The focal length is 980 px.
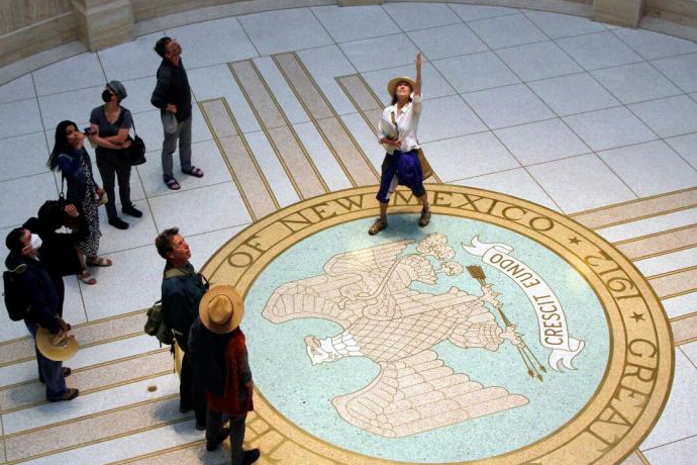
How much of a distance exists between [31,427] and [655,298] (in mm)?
4372

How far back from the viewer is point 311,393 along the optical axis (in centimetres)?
638

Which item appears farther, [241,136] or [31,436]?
[241,136]

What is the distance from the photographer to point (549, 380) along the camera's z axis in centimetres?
646

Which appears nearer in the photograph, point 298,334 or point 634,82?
point 298,334

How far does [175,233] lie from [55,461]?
1.61 meters

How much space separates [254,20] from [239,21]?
0.51ft

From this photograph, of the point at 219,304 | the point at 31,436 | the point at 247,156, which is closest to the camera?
the point at 219,304

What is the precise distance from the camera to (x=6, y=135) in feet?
29.6

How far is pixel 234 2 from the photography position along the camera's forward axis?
1107cm

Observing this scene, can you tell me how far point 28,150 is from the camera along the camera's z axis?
8.79 metres

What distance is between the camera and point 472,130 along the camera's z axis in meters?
8.96

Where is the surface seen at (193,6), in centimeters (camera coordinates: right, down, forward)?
(-172, -251, 1091)

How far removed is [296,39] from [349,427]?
5456 mm

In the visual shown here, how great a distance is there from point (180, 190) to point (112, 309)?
1526 mm

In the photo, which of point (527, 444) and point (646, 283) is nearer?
point (527, 444)

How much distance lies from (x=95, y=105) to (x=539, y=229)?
437cm

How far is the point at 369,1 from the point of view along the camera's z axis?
1106cm

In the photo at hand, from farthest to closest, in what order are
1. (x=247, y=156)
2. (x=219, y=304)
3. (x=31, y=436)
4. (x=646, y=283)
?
(x=247, y=156) → (x=646, y=283) → (x=31, y=436) → (x=219, y=304)

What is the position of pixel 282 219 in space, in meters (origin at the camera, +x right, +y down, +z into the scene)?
(-0.53, -0.10, 7.90)

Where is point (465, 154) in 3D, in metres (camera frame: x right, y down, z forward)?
(1.02, -0.69, 8.64)

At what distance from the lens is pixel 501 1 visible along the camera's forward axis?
36.3 ft

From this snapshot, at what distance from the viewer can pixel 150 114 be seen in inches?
363
